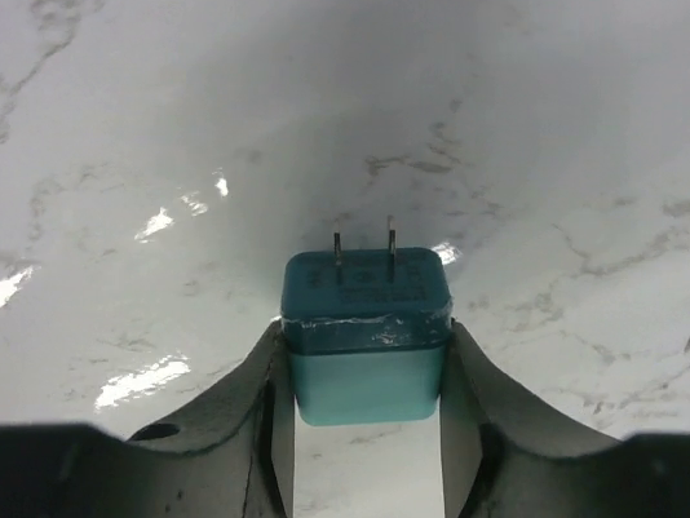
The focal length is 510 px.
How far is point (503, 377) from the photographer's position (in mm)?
98

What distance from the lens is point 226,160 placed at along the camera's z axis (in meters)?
0.13

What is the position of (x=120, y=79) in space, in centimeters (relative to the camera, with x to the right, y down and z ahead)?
(-4.9, -3.9, 11.5)

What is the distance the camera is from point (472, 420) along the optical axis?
0.268ft

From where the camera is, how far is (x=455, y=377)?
0.326ft

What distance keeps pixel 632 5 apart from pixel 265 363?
0.382 ft

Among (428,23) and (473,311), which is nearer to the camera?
(428,23)

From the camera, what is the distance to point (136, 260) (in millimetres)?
144

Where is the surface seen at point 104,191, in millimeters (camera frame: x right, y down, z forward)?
(-60, -17, 130)

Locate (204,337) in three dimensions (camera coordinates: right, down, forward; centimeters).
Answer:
(-4.4, 2.5, 16.4)

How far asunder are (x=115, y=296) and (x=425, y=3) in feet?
0.38

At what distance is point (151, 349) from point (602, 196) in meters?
0.15

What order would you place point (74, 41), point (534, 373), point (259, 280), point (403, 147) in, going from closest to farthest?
point (74, 41) < point (403, 147) < point (259, 280) < point (534, 373)

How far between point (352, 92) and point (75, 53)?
0.06m

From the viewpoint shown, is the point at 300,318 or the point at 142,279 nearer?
the point at 300,318

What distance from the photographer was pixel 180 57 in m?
0.11

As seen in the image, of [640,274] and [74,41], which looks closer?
[74,41]

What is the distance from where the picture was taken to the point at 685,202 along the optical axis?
149 millimetres

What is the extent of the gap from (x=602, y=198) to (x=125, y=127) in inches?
5.11

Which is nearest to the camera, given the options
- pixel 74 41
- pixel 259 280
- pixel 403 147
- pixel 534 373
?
pixel 74 41

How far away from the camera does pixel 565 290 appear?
16.7 centimetres

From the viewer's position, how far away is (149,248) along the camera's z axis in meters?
0.14

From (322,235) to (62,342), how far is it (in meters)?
0.09
